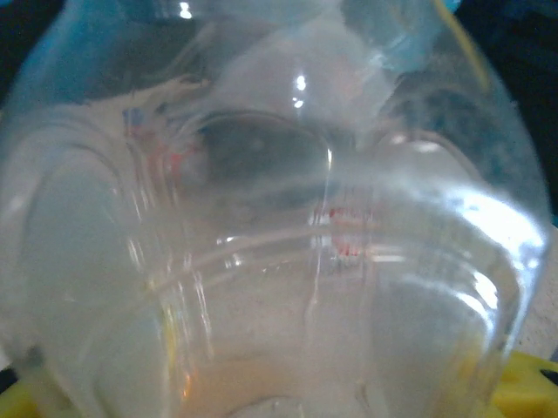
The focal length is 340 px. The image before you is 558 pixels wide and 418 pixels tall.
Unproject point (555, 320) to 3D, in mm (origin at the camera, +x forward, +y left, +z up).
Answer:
(402, -331, -135)

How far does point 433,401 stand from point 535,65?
0.614 m

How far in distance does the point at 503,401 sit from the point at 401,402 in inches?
0.74

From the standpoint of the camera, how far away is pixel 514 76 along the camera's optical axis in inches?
20.44

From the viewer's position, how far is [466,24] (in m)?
0.544

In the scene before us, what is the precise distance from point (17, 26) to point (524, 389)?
0.631m

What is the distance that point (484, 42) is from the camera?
1.750ft

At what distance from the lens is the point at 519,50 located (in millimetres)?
503

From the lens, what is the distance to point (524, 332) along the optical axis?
1.263 feet

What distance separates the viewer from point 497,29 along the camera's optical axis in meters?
0.514

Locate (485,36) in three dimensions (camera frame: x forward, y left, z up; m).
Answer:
(0.529, -0.325, 0.272)

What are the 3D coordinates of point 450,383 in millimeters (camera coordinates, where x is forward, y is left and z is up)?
(58, -29, -30)

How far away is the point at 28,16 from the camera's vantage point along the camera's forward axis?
1.506 ft

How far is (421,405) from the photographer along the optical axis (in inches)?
2.31

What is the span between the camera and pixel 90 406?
6.1 centimetres
